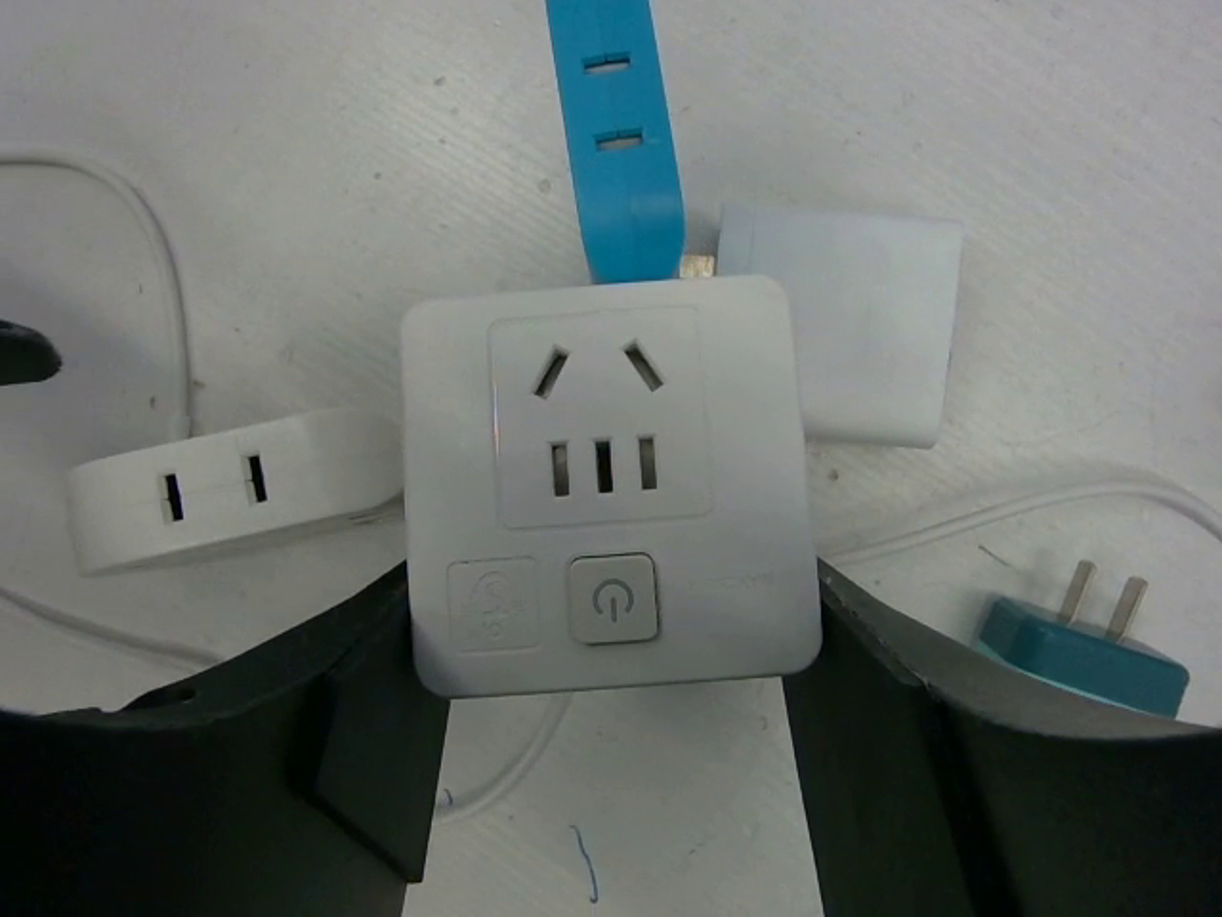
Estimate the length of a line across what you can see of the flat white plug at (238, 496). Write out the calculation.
Real span ~ 1.6 cm
Edge pixels: (224, 432), (248, 537)
Span in pixels = sqrt((248 - 224)**2 + (537 - 432)**2) = 108 px
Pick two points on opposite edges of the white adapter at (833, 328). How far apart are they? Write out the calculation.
Real span ~ 5.4 cm
Edge pixels: (824, 439), (843, 213)
Span in pixels = sqrt((843 - 824)**2 + (439 - 213)**2) = 227 px
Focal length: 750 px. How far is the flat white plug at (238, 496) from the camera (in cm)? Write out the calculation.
Distance = focal length * real span / span in pixels = 750 * 1.6 / 108 = 11.1 cm
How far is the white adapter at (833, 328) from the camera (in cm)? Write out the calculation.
Distance = focal length * real span / span in pixels = 750 * 5.4 / 227 = 17.8 cm
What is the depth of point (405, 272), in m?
0.210
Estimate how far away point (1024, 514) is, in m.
0.199
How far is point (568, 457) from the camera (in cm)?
10.7
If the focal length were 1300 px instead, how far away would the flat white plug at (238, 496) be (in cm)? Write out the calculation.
Distance = focal length * real span / span in pixels = 1300 * 1.6 / 108 = 19.3 cm
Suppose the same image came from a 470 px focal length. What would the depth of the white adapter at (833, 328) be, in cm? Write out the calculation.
Distance = focal length * real span / span in pixels = 470 * 5.4 / 227 = 11.2 cm
